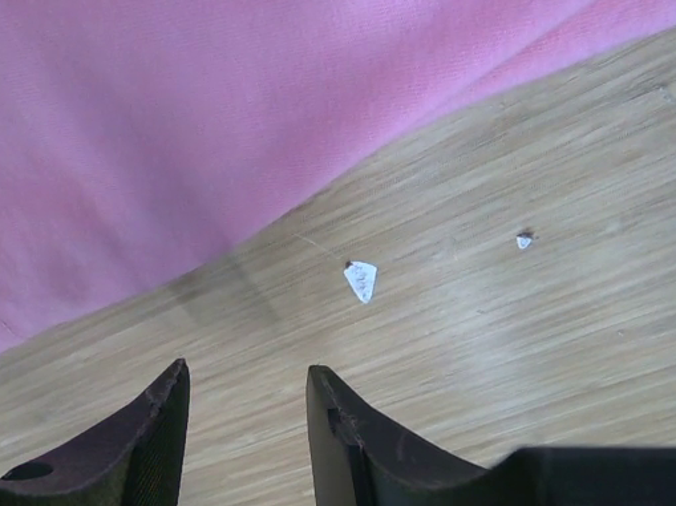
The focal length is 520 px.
> Is the pink cloth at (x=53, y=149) right of the gripper or left of it?
Left
> Approach-axis distance from fingertips to the pink cloth, please.
2.7 cm
